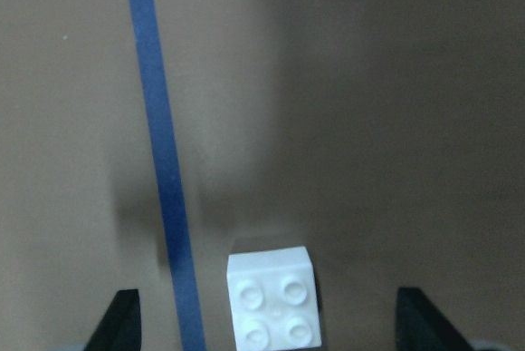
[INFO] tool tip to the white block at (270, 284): 4 mm
